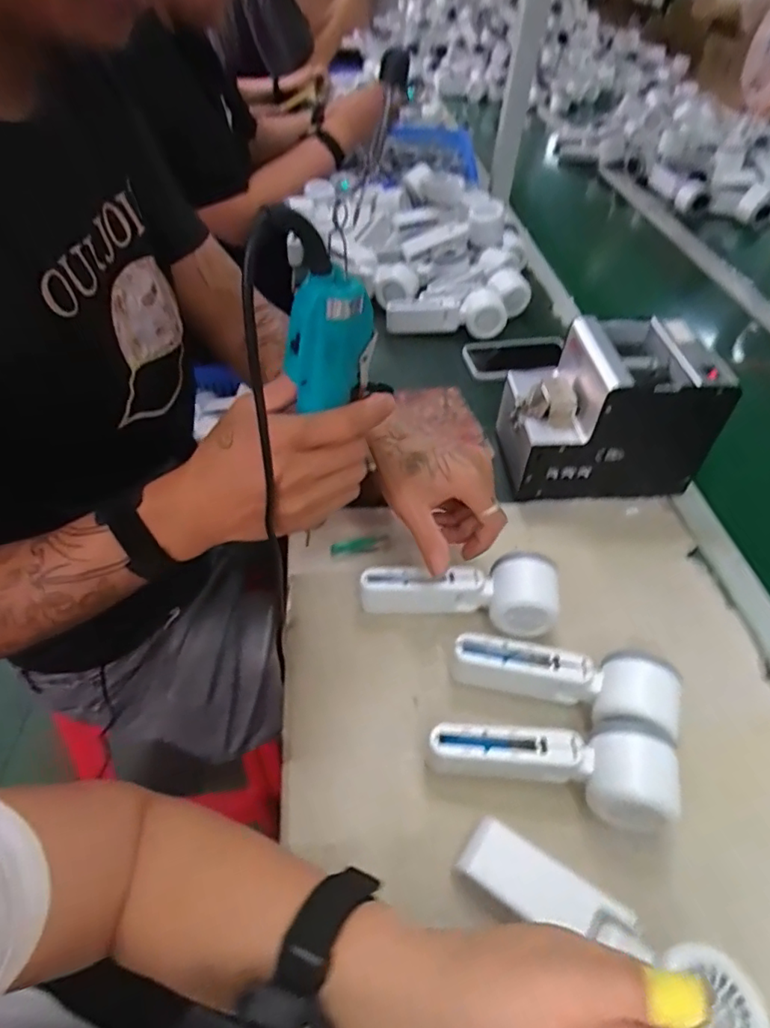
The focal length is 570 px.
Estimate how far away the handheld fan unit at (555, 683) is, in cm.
43.2
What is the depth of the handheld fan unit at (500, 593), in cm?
48.4
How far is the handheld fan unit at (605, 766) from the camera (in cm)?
39.4
